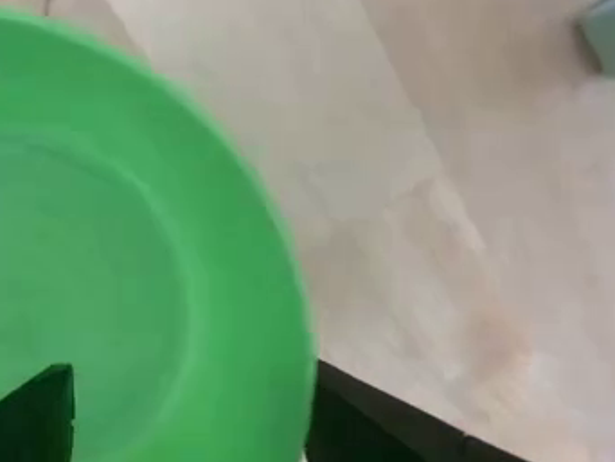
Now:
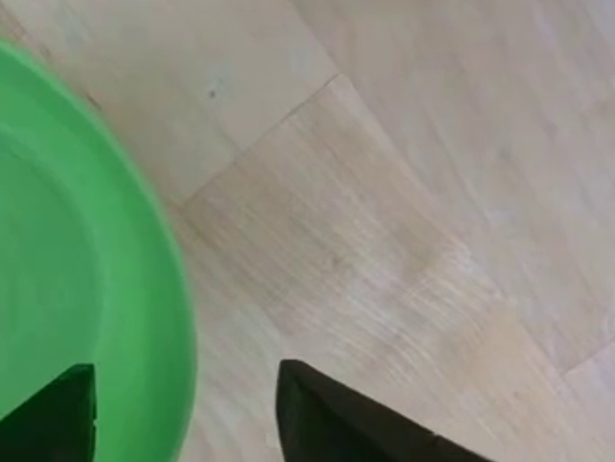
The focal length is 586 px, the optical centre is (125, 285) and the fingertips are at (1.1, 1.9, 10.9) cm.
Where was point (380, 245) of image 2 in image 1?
[457, 339]
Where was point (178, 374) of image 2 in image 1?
[269, 446]
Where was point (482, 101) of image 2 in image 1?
[577, 221]
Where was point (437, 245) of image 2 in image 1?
[513, 348]
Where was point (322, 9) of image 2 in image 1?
[441, 112]
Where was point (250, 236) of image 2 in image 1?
[334, 312]
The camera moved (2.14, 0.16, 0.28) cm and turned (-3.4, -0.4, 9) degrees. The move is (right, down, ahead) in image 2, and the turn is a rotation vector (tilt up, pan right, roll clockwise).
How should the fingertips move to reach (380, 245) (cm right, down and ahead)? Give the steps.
Match in image 1: (457, 339)
Lens distortion: small
Corrected for the turn = (457, 339) rotated by (3.4, 0.4, -9) degrees = (464, 251)
Shift in x = 464 − 380 = 84 px
Pixels from centre = 464 − 125 = 339 px
Depth = (focal length × move right − pixels from centre × move ahead) / shift = (586 × 2.14 − 339 × 0.28) / 84 = (1254.04 − 94.92) / 84 = 1159.12 / 84 = 13.8 cm
Right of the camera = (x − centre x) × depth / focal length = (380 − 125) × 13.8 / 586 = 6.0 cm
Down from the camera = (y − centre y) × depth / focal length = (245 − 285) × 13.8 / 586 = -0.9 cm
Offset = (right, down, depth) − fingertips = (6.0, -0.9, 13.8) − (1.1, 1.9, 10.9) = (4.9, -2.8, 2.9) cm
Between the fingers? no
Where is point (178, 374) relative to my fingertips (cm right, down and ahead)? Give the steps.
Match in image 1: (269, 446)
Lens distortion: small
Corrected for the turn = (269, 446) rotated by (3.4, 0.4, -9) degrees = (292, 385)
Shift in x = 292 − 178 = 114 px
Pixels from centre = 292 − 125 = 167 px
Depth = (focal length × move right − pixels from centre × move ahead) / shift = (586 × 2.14 − 167 × 0.28) / 114 = (1254.04 − 46.76) / 114 = 1207.28 / 114 = 10.6 cm
Right of the camera = (x − centre x) × depth / focal length = (178 − 125) × 10.6 / 586 = 1.0 cm
Down from the camera = (y − centre y) × depth / focal length = (374 − 285) × 10.6 / 586 = 1.6 cm
Offset = (right, down, depth) − fingertips = (1.0, 1.6, 10.6) − (1.1, 1.9, 10.9) = (-0.1, -0.3, -0.3) cm
Between the fingers? yes
